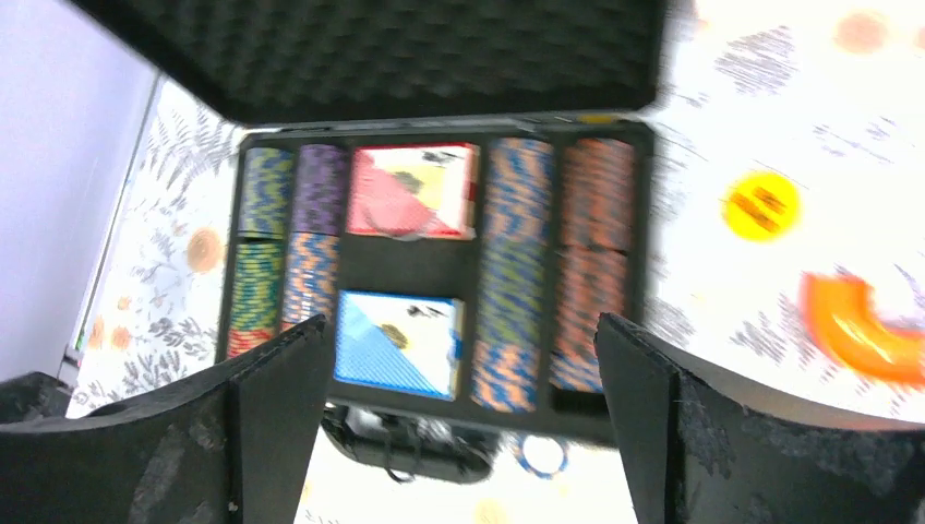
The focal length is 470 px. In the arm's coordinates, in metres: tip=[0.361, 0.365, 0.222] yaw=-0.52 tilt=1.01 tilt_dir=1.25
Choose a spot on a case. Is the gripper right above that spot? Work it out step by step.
Case: at (518, 79)
Where the gripper would land: (544, 320)
Error right in the picture ≈ -0.010 m
Error up in the picture ≈ 0.156 m
Picture right, in the arm's axes = (cos(yaw), sin(yaw)) = (cos(-0.52), sin(-0.52)) = (0.868, -0.497)
Picture up, in the arm's axes = (-sin(yaw), cos(yaw)) = (0.497, 0.868)
Move = error right · picture right + error up · picture up = -0.010 · (0.868, -0.497) + 0.156 · (0.497, 0.868) = (0.069, 0.140) m
Goal = tip + move = (0.361, 0.365) + (0.069, 0.140) = (0.430, 0.505) m
Distance to move = √(0.069² + 0.140²) = 0.156 m
Lined up (within 0.02 m)? 0.156 ≥ 0.02, so no
